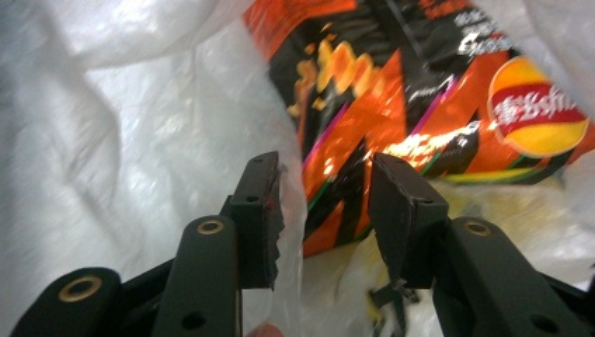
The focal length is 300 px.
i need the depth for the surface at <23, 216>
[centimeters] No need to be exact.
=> 18 centimeters
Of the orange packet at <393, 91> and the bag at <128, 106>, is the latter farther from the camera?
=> yes
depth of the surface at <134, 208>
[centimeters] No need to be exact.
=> 18 centimeters
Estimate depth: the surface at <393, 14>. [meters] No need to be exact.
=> 0.14 meters
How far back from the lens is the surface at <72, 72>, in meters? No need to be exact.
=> 0.23 meters
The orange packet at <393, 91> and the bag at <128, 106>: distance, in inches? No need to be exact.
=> 7 inches
